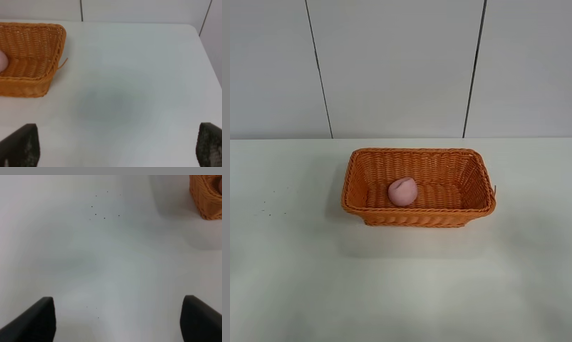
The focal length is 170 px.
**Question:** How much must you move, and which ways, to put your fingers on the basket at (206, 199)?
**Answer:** Head 0.208 m right, 0.049 m up and 0.293 m forward.

